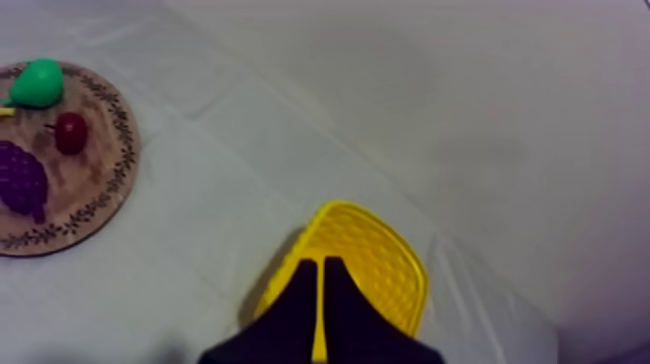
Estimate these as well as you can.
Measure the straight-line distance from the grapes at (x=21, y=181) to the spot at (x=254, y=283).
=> I'd say 301 millimeters.
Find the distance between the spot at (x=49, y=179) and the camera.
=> Its depth is about 351 millimeters.
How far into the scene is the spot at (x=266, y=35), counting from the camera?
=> Depth: 608 millimeters.
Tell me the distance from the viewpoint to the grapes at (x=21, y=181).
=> 296 millimeters or so.
